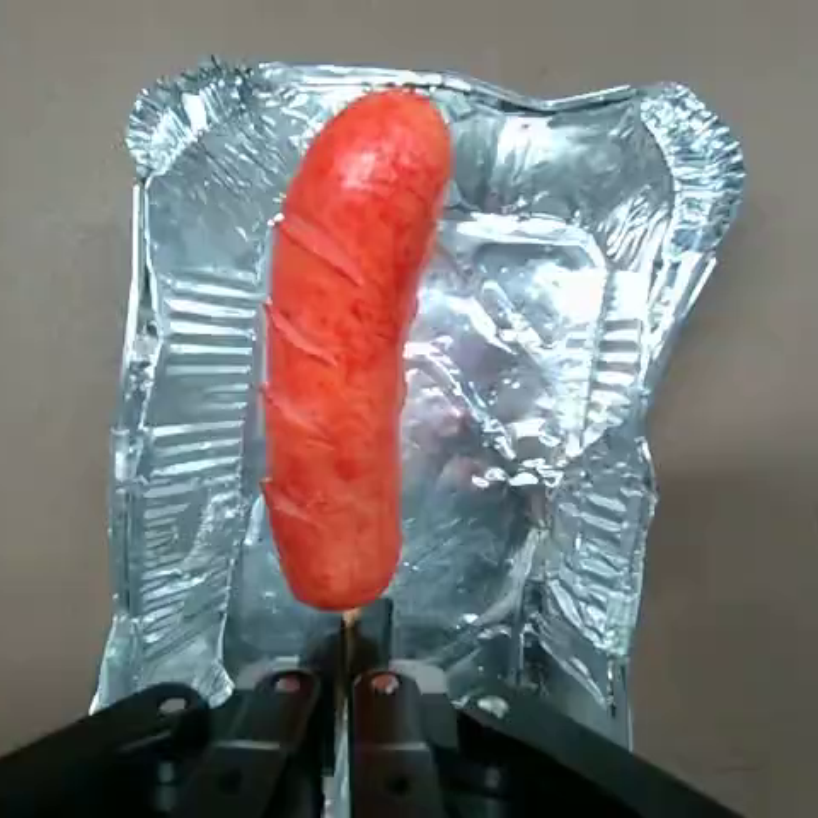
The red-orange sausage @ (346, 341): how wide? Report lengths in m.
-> 0.023 meters
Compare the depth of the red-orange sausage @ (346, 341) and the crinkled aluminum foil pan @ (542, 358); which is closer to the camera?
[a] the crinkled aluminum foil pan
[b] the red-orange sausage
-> b
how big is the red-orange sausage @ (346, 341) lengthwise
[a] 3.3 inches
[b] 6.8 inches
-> a
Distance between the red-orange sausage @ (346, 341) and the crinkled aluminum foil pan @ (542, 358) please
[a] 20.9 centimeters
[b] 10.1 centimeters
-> b
